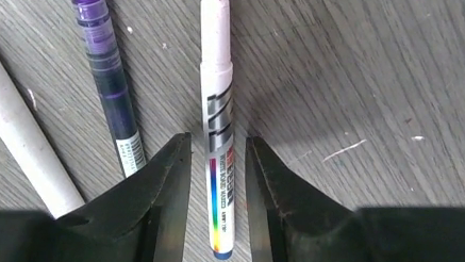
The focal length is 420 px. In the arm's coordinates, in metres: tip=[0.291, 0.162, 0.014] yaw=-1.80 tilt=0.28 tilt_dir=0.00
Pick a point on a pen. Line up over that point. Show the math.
Pen: at (215, 25)
Where the gripper would land: (217, 143)
Error right in the picture ~ 0.001 m
Error up in the picture ~ 0.048 m
Picture right, in the arm's axes = (cos(yaw), sin(yaw)) = (cos(-1.80), sin(-1.80)) = (-0.227, -0.974)
Picture up, in the arm's axes = (-sin(yaw), cos(yaw)) = (0.974, -0.227)
Move = error right * picture right + error up * picture up = 0.001 * (-0.227, -0.974) + 0.048 * (0.974, -0.227) = (0.047, -0.012) m
New position = tip + move = (0.291, 0.162) + (0.047, -0.012) = (0.338, 0.150) m
Length of the move = sqrt(0.047**2 + (-0.012)**2) = 0.049 m
Lined up already (within 0.02 m)? 0.049 >= 0.02, so no
